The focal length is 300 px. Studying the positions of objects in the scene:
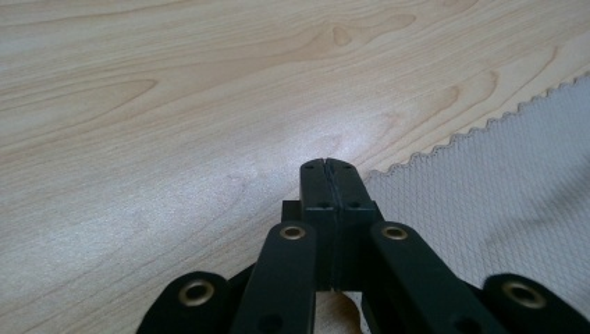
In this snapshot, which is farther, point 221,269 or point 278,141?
point 278,141

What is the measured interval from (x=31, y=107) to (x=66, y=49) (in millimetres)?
35

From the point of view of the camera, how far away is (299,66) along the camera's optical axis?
0.163 meters

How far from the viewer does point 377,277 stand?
69mm

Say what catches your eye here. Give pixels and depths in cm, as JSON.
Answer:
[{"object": "cloth", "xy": [487, 181], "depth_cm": 15.2}]

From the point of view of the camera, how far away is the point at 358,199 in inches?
3.38

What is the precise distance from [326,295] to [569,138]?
174 mm

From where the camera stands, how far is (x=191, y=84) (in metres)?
0.147

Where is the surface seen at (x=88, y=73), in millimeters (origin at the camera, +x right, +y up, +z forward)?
(-97, 44, 141)

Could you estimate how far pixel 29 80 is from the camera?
13.5 cm

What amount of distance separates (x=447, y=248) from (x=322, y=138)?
7.5 cm

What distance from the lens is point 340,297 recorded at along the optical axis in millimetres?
101

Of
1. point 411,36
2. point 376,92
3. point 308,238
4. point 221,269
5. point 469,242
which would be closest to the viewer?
point 308,238

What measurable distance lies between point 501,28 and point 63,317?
28.5cm

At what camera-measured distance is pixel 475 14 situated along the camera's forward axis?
20.8cm

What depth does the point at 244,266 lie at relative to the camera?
11.7 cm

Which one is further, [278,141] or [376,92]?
[376,92]

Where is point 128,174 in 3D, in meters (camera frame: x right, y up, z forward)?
(-0.069, -0.003, 0.125)
